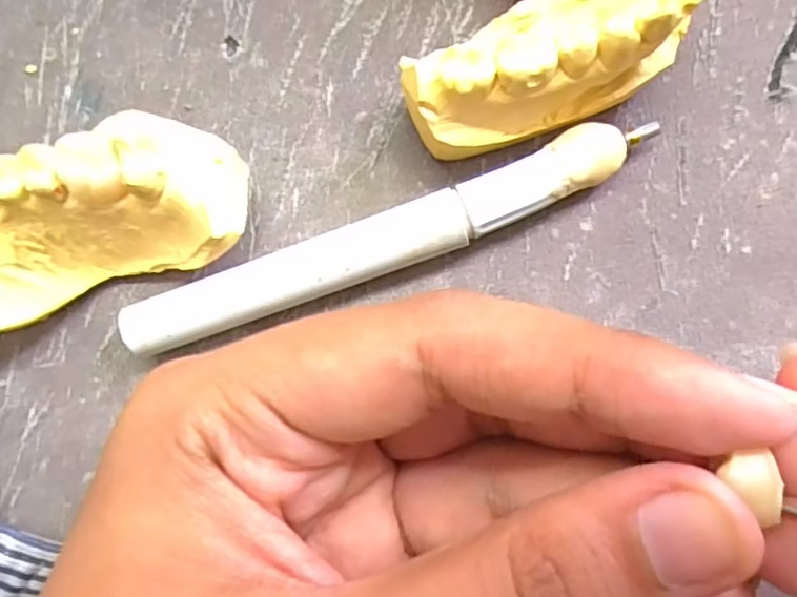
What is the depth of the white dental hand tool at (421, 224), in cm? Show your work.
Edges: (126, 346), (658, 129)
True size across the line of sight ~ 11.8 cm
Size in pixels = sqrt((658 - 126)**2 + (346 - 129)**2) = 575 px
Focal length ~ 650 px
Distance = focal length * true size / size in pixels = 650 * 11.8 / 575 = 13.3 cm
